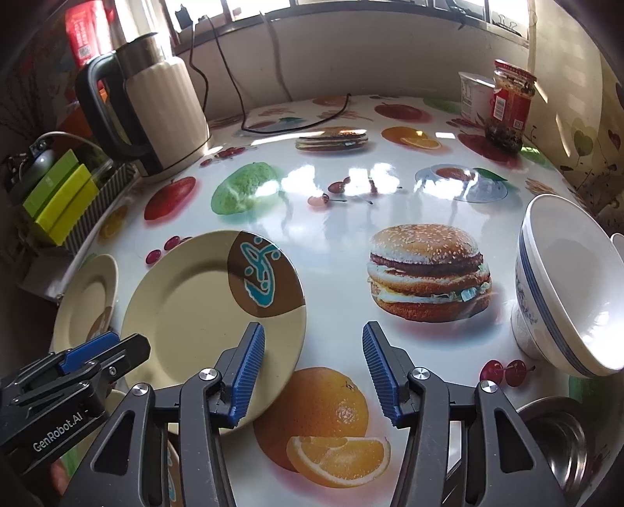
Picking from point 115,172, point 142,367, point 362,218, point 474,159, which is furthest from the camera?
point 115,172

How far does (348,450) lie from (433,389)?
6.9 centimetres

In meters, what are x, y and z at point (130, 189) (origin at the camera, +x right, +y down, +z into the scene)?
(-0.326, -0.134, 0.324)

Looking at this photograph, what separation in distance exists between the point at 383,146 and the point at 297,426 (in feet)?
0.944

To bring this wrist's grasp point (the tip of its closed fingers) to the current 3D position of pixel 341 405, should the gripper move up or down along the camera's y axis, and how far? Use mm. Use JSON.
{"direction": "down", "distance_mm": 40}

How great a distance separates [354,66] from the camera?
0.358m

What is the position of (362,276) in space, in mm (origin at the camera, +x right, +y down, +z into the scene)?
(34, 8, 158)

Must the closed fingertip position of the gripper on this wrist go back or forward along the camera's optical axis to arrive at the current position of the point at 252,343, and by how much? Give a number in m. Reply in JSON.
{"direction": "back", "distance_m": 0.030}

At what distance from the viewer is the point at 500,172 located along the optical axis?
0.669 ft

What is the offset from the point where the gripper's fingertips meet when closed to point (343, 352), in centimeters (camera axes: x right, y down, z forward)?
(1.7, 1.4, 0.2)

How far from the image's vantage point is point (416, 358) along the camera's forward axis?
12.1cm

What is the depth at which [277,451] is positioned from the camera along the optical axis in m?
0.102

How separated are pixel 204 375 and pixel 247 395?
18 millimetres

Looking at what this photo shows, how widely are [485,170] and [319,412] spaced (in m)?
0.291

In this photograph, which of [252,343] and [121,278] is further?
[121,278]

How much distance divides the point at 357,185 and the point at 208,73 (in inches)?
18.54

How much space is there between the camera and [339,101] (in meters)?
0.378

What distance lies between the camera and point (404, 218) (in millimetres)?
182

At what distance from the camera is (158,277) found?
6.51 inches

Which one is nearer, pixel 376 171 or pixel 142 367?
pixel 142 367

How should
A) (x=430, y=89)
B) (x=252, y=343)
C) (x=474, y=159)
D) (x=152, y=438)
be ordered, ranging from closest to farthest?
(x=152, y=438)
(x=252, y=343)
(x=474, y=159)
(x=430, y=89)

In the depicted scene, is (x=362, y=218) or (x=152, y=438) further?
(x=362, y=218)

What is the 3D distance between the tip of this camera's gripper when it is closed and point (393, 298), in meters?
0.055

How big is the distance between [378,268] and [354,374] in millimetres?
72

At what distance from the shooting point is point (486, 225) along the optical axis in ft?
0.539

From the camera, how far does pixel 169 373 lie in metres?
0.128

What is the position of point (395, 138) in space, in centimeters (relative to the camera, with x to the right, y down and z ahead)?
(10.8, -16.2, 26.4)
